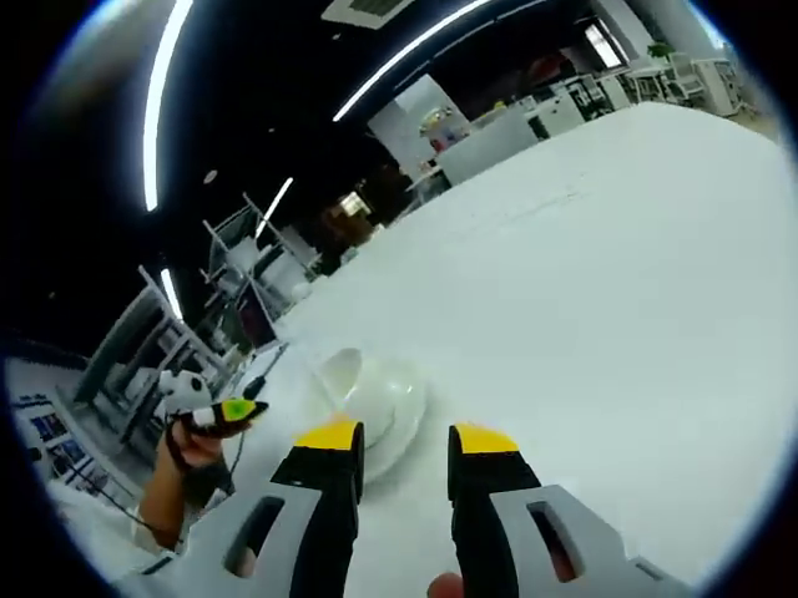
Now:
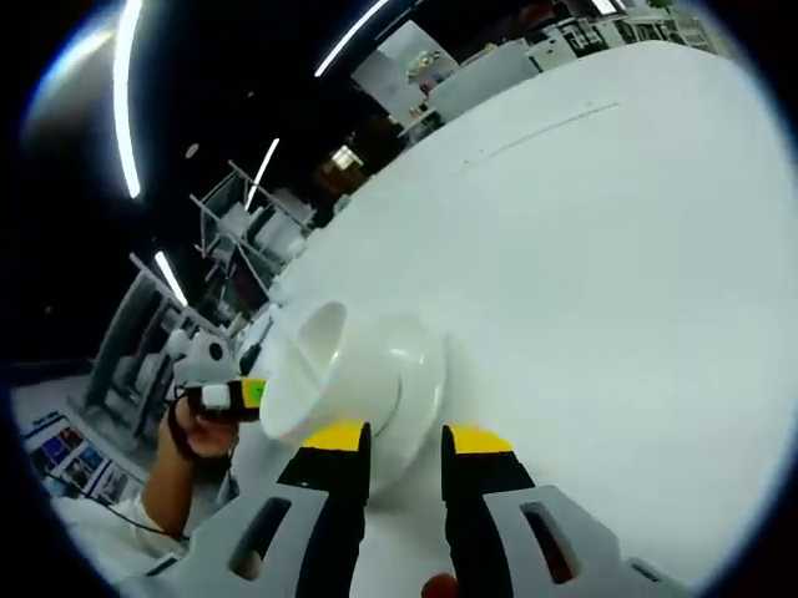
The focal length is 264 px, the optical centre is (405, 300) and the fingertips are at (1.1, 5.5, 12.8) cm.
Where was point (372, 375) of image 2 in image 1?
[370, 403]
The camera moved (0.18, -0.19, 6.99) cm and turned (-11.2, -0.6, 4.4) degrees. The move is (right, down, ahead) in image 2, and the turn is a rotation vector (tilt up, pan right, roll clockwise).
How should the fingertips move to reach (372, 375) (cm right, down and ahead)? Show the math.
Same point in image 1: (370, 403)
Lens distortion: too large to triangulate
Depth ≈ 13.8 cm
Right of the camera = (x - centre x) × depth / focal length = (372 - 405) × 13.8 / 264 = -1.7 cm
Down from the camera = (y - centre y) × depth / focal length = (375 - 300) × 13.8 / 264 = 3.9 cm
Offset = (right, down, depth) - fingertips = (-1.7, 3.9, 13.8) - (1.1, 5.5, 12.8) = (-2.8, -1.6, 1.0) cm
Between the fingers? maybe
